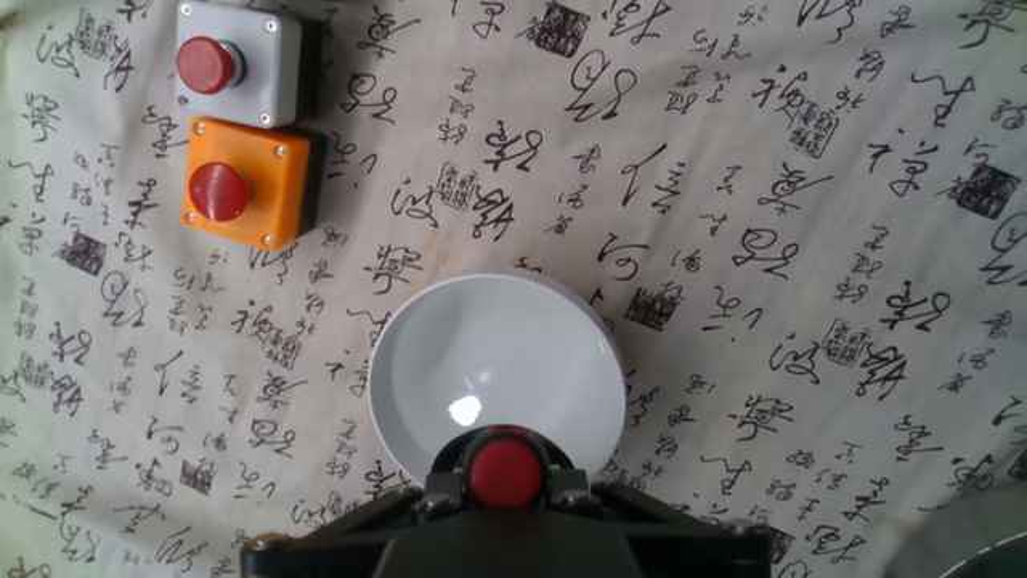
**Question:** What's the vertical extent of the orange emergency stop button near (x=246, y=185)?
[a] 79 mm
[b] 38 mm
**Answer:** a

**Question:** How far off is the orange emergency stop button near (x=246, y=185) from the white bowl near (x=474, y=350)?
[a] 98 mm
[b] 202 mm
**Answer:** b

